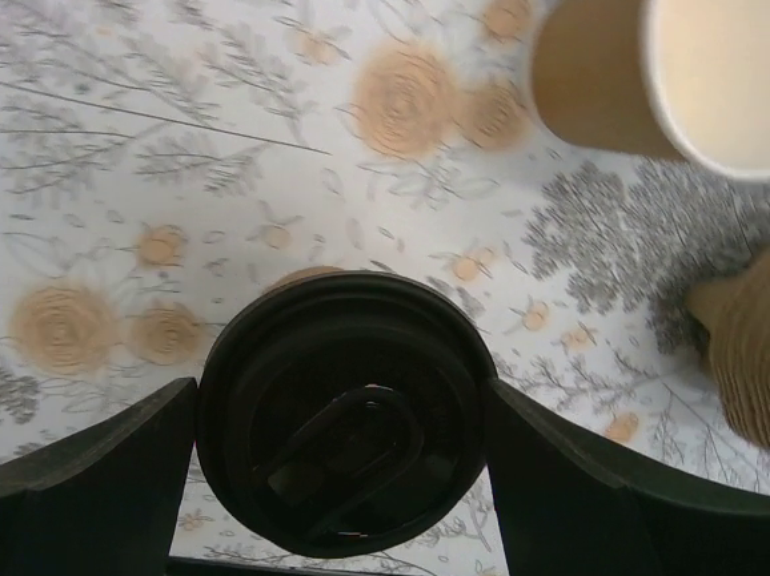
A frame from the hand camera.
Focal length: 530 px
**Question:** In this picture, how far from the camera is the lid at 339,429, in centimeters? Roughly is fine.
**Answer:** 14 centimeters

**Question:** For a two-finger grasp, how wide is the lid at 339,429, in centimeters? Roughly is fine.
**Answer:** 8 centimeters

